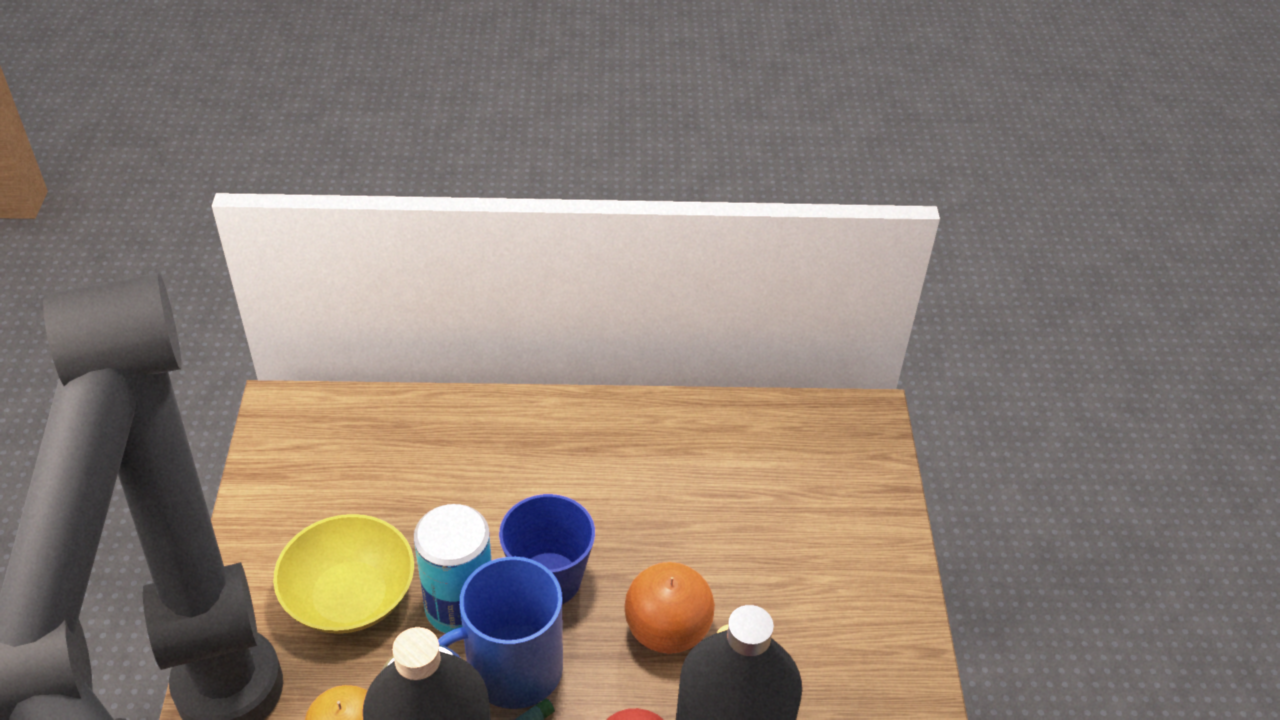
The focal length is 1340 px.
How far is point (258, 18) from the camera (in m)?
3.55
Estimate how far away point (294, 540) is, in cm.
126.4
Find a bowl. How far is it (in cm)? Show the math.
Location: (344, 573)
Endpoints: (297, 619), (391, 525)
Apparent size = √((391 − 297)² + (619 − 525)²) = 133 px
Real size ≈ 12.2 cm
Depth = focal length × real size ÷ apparent size = 1340 × 12.2 ÷ 133 = 122.9 cm
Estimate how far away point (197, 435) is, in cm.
257.3
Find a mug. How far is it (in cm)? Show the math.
Location: (512, 614)
Endpoints: (500, 558), (500, 706)
Apparent size = 706 − 558 = 148 px
Real size ≈ 13.2 cm
Depth = focal length × real size ÷ apparent size = 1340 × 13.2 ÷ 148 = 119.5 cm
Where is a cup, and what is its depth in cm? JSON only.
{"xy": [551, 537], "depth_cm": 129.4}
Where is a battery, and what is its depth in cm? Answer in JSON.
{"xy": [538, 711], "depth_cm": 118.0}
